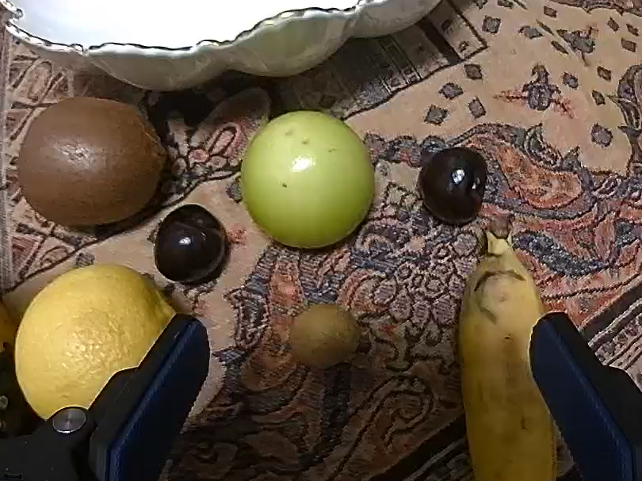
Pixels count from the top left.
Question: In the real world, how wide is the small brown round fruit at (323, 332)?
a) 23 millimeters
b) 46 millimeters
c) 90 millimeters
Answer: a

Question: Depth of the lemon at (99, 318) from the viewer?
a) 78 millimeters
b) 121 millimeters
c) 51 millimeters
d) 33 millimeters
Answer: b

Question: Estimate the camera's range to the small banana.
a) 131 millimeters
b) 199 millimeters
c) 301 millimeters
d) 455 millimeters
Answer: a

